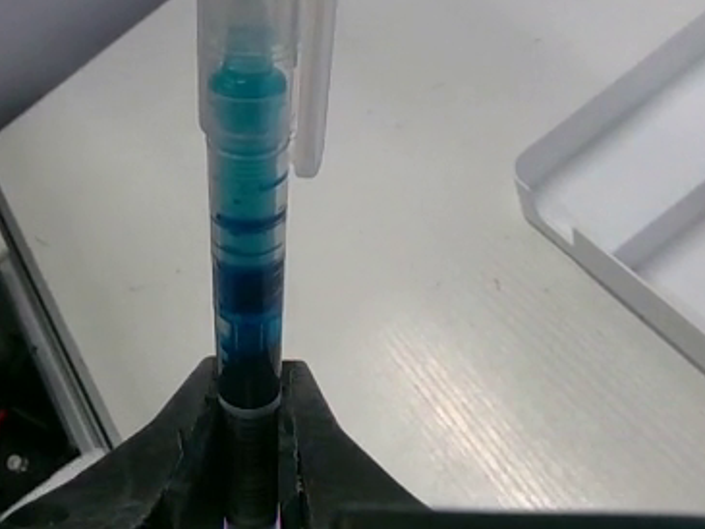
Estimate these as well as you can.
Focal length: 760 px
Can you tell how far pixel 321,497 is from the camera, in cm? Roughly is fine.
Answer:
8cm
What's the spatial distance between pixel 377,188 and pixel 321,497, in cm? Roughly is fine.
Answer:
43cm
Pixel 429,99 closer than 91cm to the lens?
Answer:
yep
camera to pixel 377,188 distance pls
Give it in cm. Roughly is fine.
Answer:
51cm
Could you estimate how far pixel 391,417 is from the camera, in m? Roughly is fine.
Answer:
0.42m
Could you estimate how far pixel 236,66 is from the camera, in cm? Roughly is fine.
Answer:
9cm
